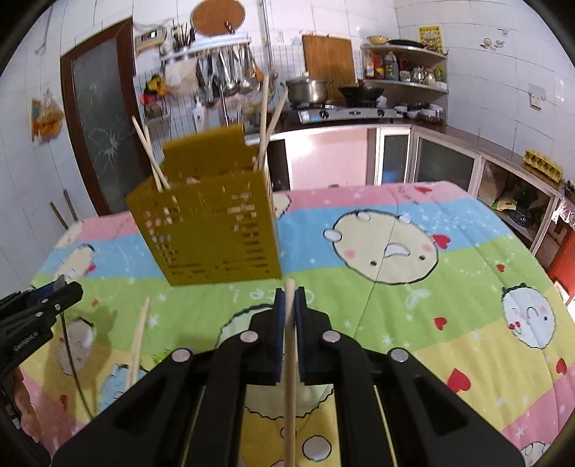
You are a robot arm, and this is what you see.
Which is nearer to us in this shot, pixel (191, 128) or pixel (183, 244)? pixel (183, 244)
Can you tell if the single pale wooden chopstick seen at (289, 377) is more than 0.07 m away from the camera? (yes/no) Yes.
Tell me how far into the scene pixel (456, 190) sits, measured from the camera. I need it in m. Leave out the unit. 0.348
